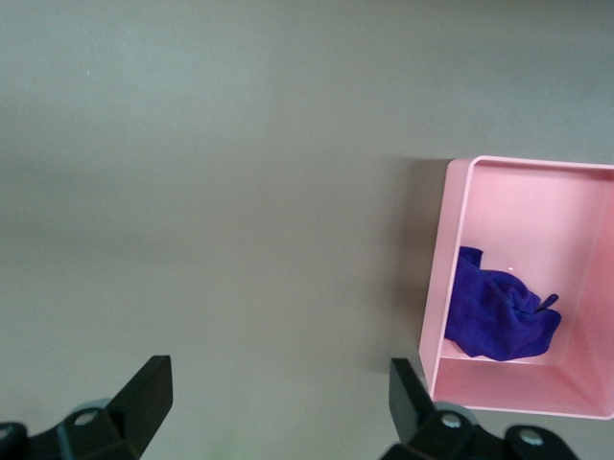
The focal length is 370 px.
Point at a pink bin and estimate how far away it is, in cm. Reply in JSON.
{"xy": [449, 259], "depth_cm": 45.8}
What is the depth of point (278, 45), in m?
0.472
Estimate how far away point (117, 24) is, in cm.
47.3
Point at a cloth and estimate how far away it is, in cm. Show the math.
Position in the image: (498, 314)
Edges: (496, 359), (512, 274)
Span in pixels = √((512 - 496)² + (359 - 274)²) = 86 px
Actual span ≈ 12.9 cm
Distance = focal length × actual span / span in pixels = 370 × 12.9 / 86 = 55.5 cm
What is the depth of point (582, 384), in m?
0.523
